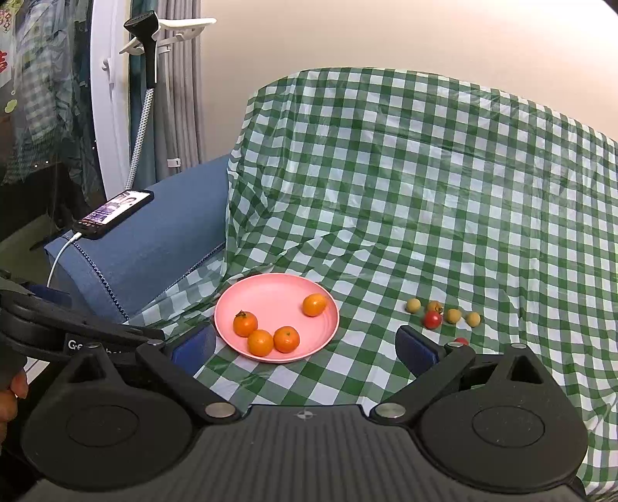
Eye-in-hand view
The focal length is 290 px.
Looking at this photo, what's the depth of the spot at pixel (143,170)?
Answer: Around 859 millimeters.
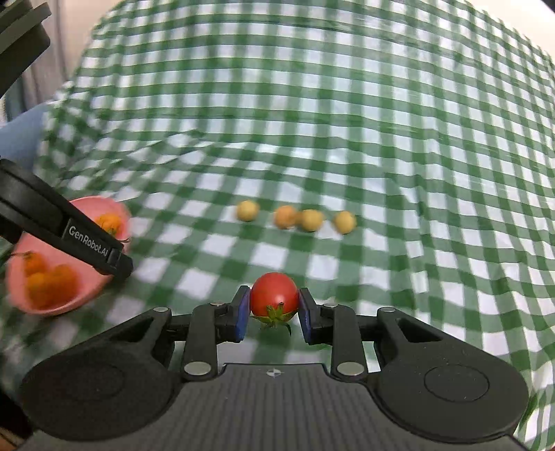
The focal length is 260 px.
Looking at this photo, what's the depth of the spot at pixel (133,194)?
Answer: Around 356 millimeters.
